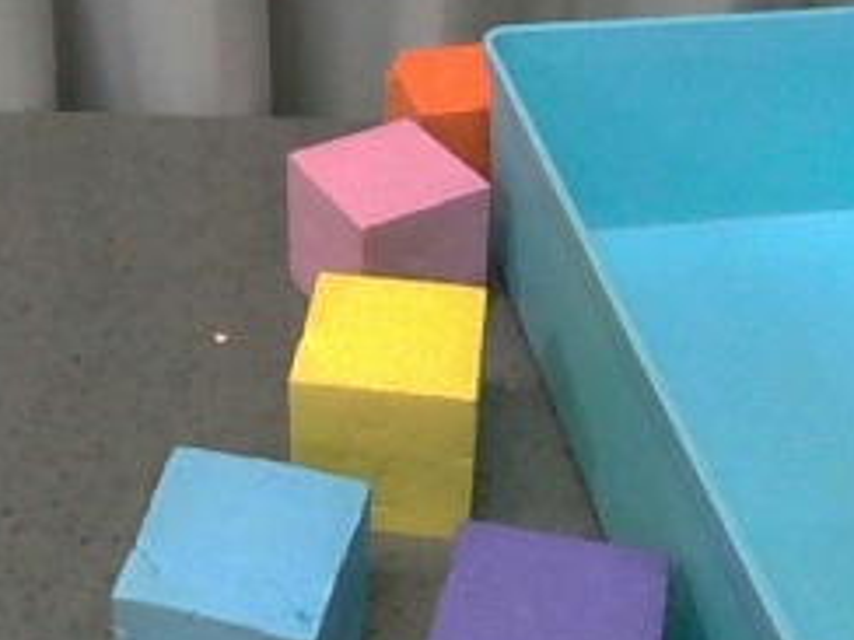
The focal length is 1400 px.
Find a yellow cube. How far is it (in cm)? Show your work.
Pixel: (386, 379)
Edges: (291, 397), (476, 412)
Size in pixels = sqrt((476 - 291)**2 + (412 - 397)**2) = 186 px
Actual size ~ 5.9 cm
Depth = focal length * actual size / size in pixels = 1400 * 5.9 / 186 = 44.4 cm
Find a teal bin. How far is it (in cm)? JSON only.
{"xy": [820, 250], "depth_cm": 61.1}
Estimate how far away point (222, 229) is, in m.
0.63
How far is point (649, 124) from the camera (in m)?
0.60
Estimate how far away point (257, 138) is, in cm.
70.5
